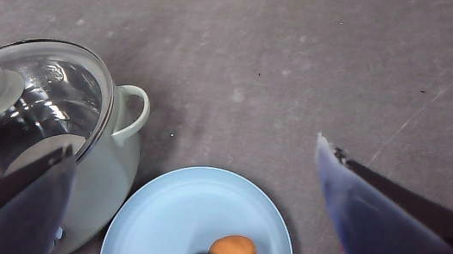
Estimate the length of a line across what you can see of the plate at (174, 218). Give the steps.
Real size ≈ 19.3 cm
Edges: (109, 227), (286, 227)
Apparent size = 286 - 109 = 177 px
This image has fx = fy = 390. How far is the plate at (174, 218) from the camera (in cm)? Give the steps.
Distance from the camera = focal length × real size / apparent size = 390 × 19.3 / 177 = 42.5 cm
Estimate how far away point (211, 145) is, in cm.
52.0
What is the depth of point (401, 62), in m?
0.579
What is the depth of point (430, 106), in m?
0.518
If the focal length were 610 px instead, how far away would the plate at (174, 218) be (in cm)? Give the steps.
Distance from the camera = focal length × real size / apparent size = 610 × 19.3 / 177 = 66.5 cm
